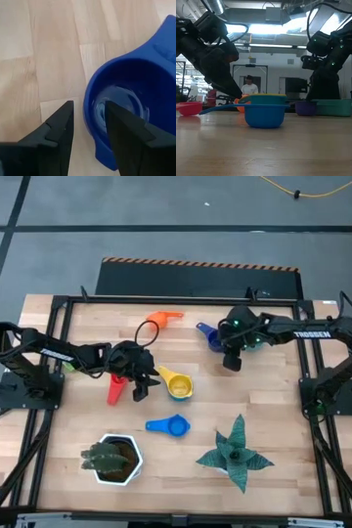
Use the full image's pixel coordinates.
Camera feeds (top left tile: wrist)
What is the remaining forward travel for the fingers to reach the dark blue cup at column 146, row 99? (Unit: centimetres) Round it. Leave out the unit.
4

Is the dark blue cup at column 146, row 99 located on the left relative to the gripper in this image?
no

